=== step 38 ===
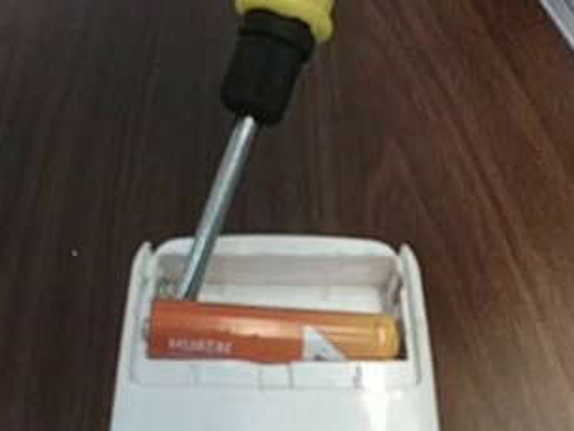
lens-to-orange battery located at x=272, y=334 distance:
10.4 centimetres
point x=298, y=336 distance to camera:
10.4 centimetres
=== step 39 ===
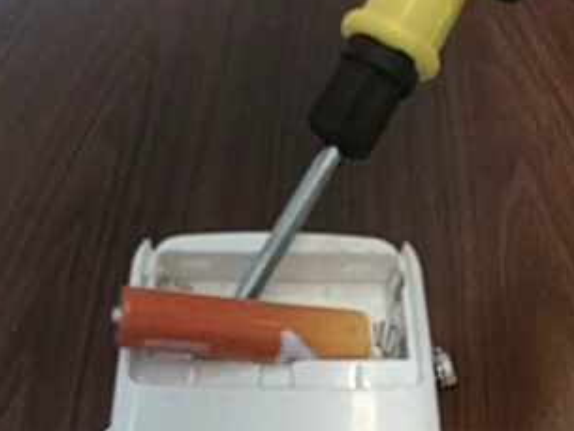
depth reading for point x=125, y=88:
34.9 centimetres
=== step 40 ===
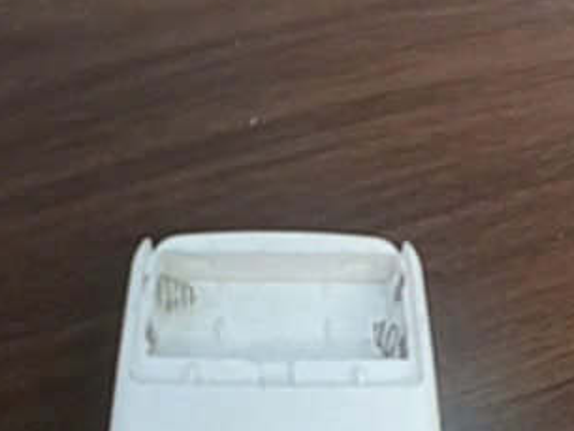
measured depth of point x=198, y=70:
16.8 centimetres
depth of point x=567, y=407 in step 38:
14.4 centimetres
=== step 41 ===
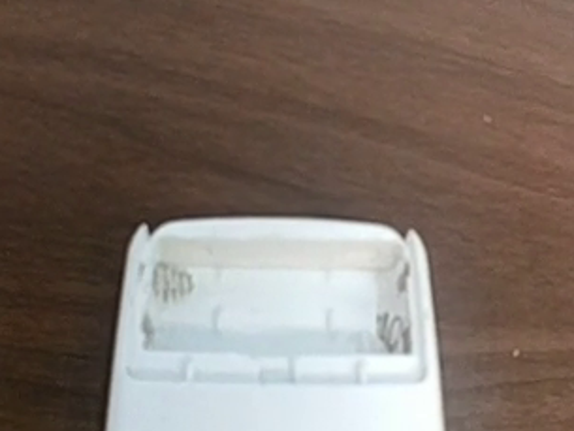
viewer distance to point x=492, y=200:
14.5 centimetres
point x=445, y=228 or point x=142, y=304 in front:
point x=142, y=304
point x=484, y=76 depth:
16.3 centimetres
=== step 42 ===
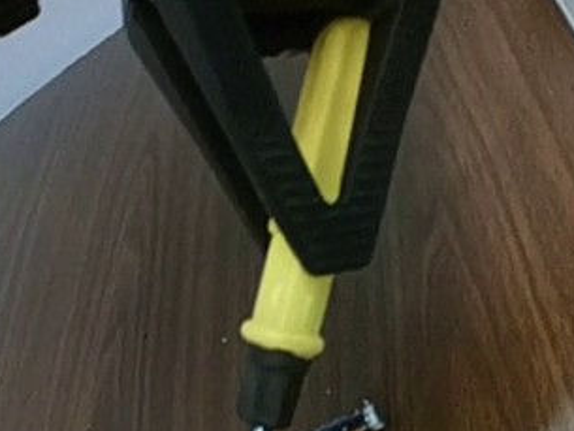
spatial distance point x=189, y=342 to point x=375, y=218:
18.6 centimetres
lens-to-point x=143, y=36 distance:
14.8 centimetres
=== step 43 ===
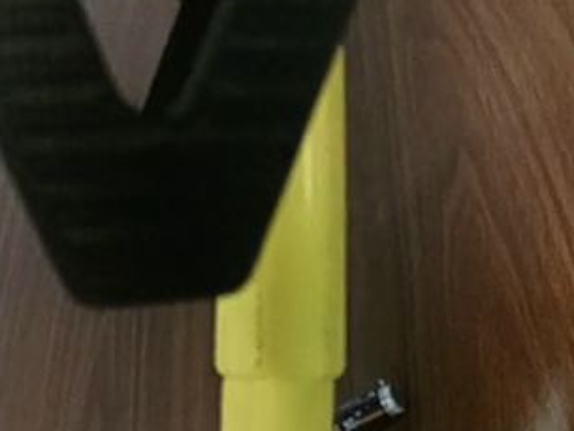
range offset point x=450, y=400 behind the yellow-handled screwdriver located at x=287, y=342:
10.2 centimetres
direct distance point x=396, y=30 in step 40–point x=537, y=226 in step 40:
7.1 centimetres
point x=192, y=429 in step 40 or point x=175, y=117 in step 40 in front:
point x=192, y=429 in step 40
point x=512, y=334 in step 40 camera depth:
13.3 centimetres
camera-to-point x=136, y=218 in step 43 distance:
4.7 centimetres
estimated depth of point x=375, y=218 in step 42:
13.8 centimetres
